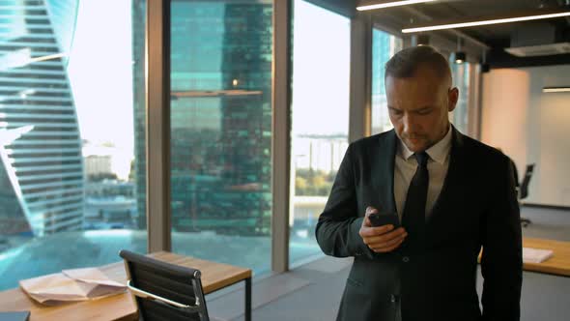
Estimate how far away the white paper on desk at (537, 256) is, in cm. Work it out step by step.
Edge pixels: (522, 253), (552, 254)
Physical span ≈ 16.6 cm
Apparent span = √((552 − 522)² + (254 − 253)²) = 30 px
Focal length ≈ 460 px
Depth = focal length × physical span / apparent span = 460 × 16.6 / 30 = 254.5 cm
